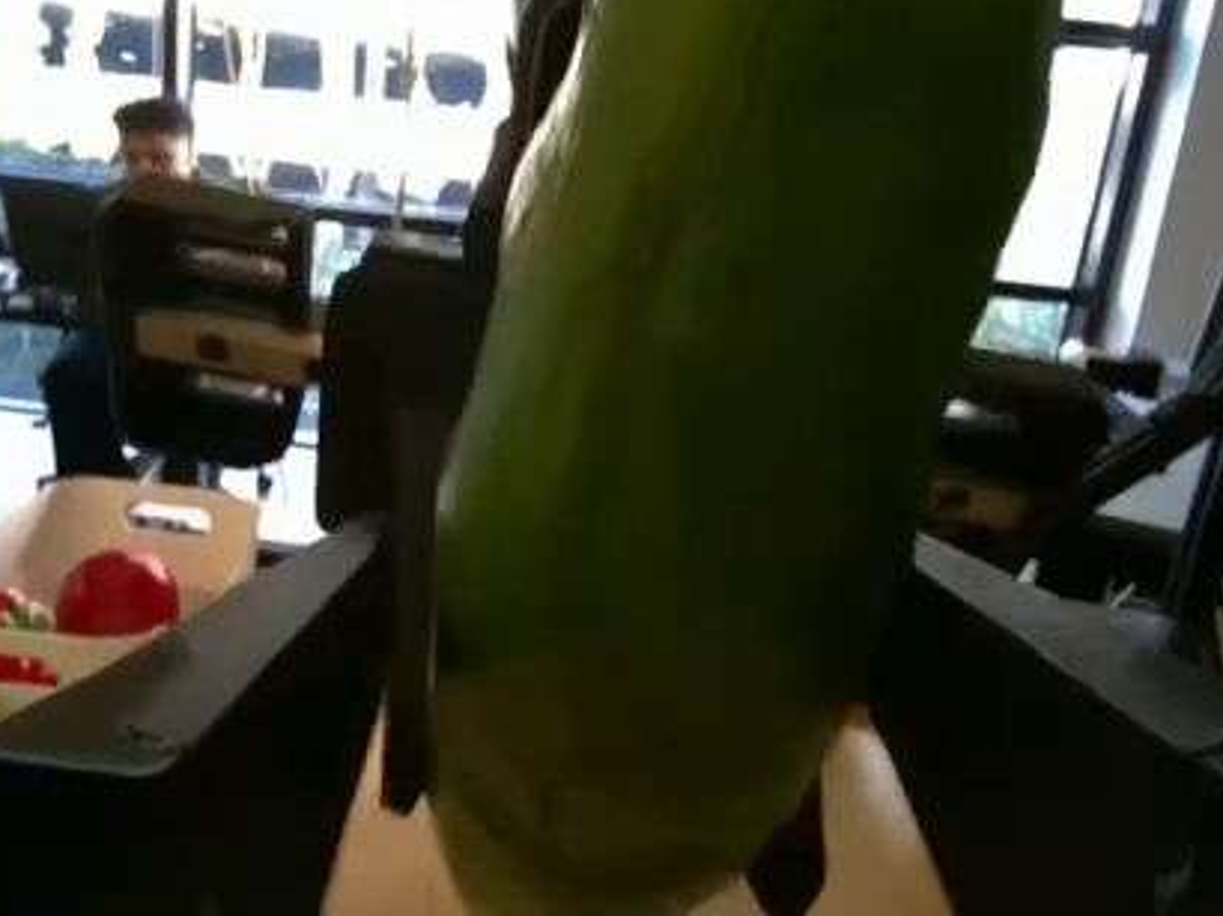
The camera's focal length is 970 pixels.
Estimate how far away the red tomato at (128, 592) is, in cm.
51.8
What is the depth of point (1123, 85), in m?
3.030
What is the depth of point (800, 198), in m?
0.066
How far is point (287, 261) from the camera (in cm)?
17.2
